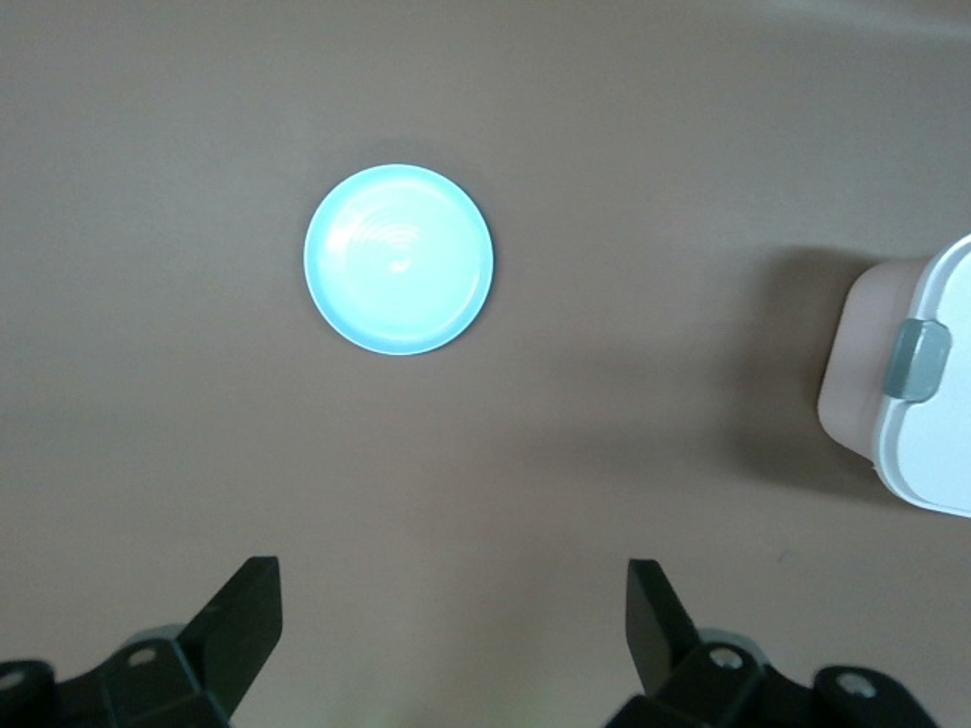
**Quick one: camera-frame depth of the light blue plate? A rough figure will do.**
Approximately 590 millimetres

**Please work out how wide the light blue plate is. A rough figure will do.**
Approximately 186 millimetres

